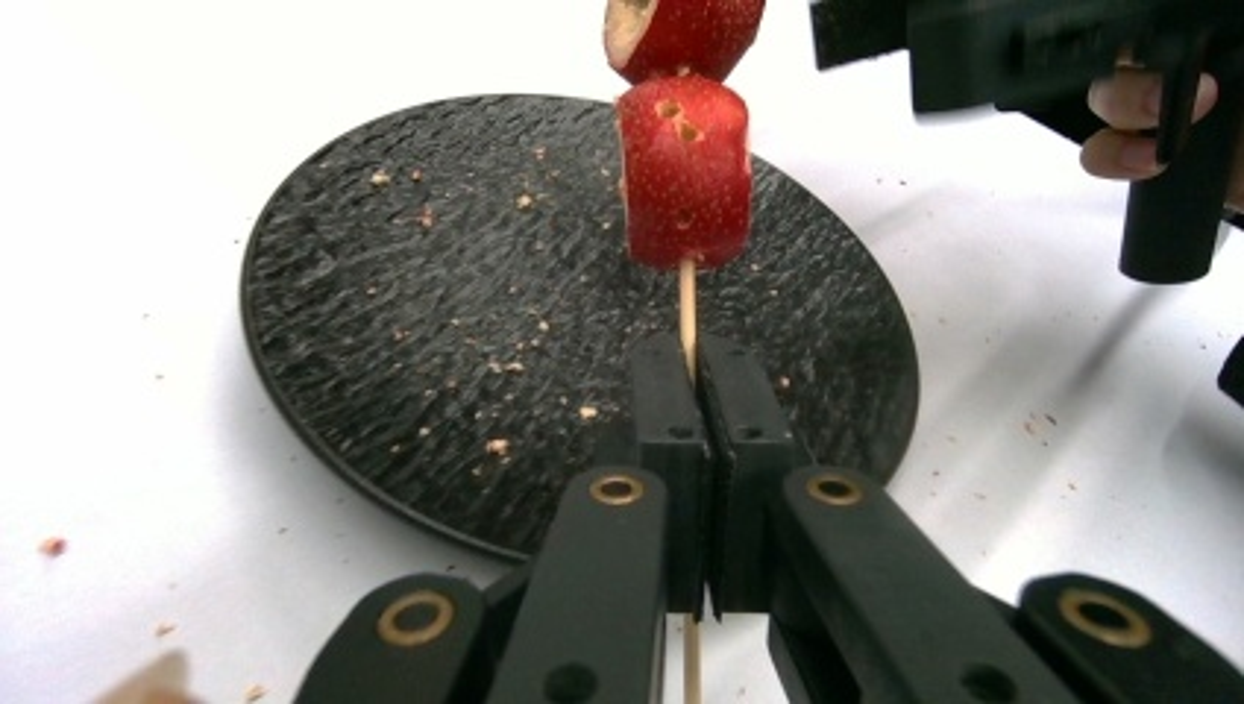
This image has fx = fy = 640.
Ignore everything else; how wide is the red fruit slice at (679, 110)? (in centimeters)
1.9 centimetres wide.
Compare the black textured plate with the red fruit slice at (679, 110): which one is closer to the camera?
The red fruit slice.
